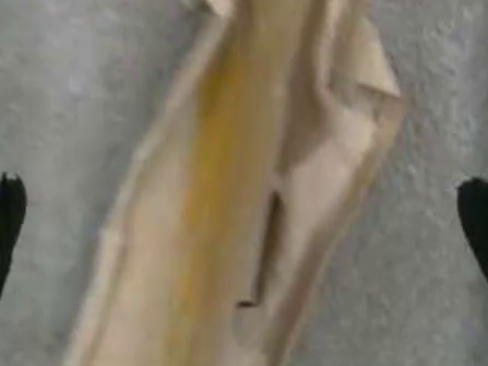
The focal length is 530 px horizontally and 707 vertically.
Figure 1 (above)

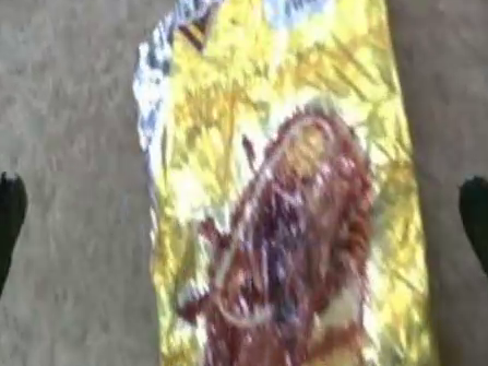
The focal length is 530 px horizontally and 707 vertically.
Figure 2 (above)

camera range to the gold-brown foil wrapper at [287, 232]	5.3 in
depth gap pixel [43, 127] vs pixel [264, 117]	1.7 in
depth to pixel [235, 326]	5.4 in
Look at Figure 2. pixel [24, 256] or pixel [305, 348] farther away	pixel [24, 256]
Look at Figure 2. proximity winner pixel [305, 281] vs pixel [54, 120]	pixel [305, 281]
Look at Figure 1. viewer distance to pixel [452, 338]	8.7 in
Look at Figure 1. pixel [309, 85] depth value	6.5 in
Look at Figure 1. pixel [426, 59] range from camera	8.7 in
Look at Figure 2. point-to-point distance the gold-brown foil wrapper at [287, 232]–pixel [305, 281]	0.4 in
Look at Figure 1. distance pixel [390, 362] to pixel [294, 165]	3.2 in
